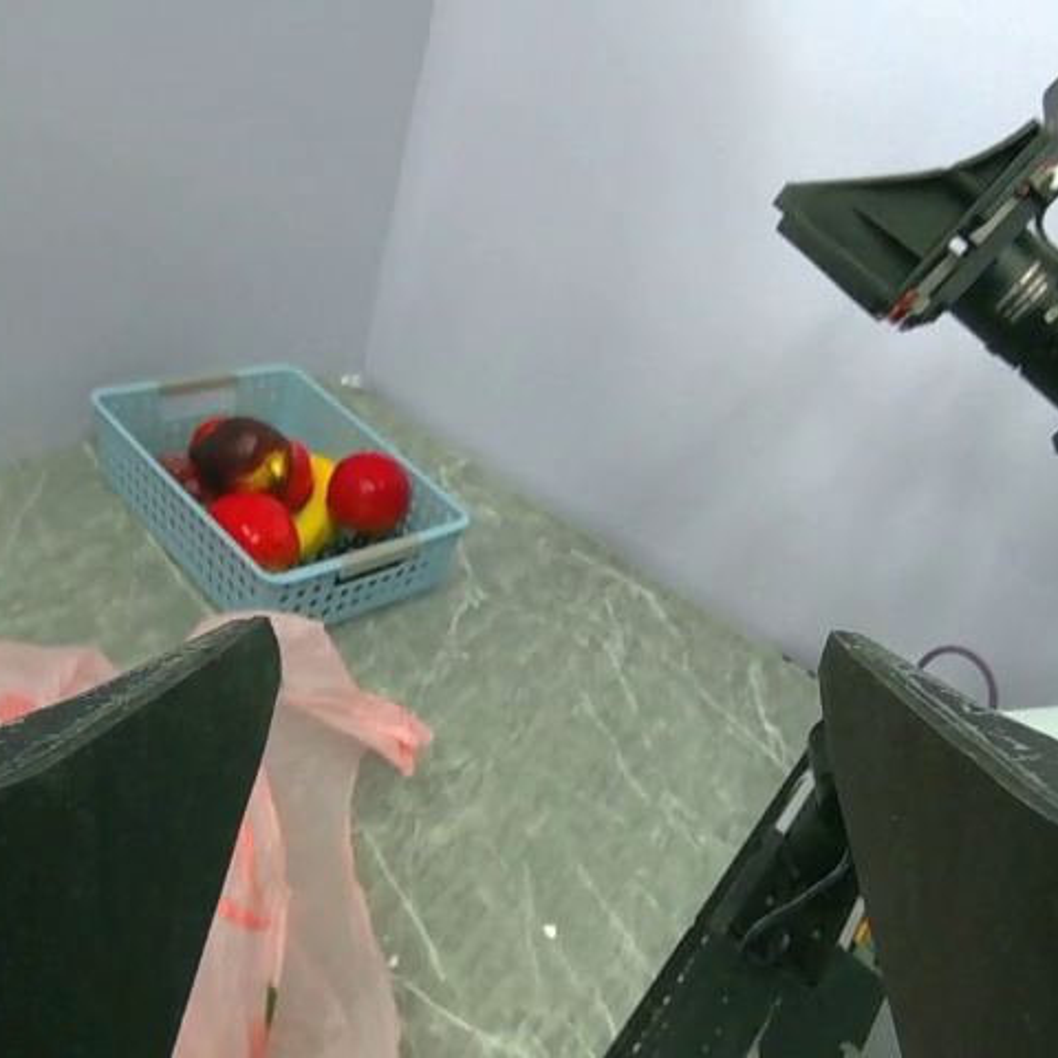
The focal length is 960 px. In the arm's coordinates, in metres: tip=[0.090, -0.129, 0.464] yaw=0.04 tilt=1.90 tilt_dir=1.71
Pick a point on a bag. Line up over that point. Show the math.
Bag: pixel (294, 997)
Spot straight below the gripper: below the image
Error right in the image ≈ -0.028 m
Error up in the image ≈ 0.170 m
Image right, in the arm's axes = (cos(yaw), sin(yaw)) = (cos(0.04), sin(0.04)) = (0.999, 0.040)
Image up, in the arm's axes = (-sin(yaw), cos(yaw)) = (-0.040, 0.999)
Move = error right × image right + error up × image up = -0.028 × (0.999, 0.040) + 0.170 × (-0.040, 0.999) = (-0.035, 0.169) m
New position = tip + move = (0.090, -0.129) + (-0.035, 0.169) = (0.055, 0.040) m
Length of the move = √((-0.035)² + 0.169²) = 0.173 m
Already lined up (within 0.02 m)? 0.173 ≥ 0.02, so no
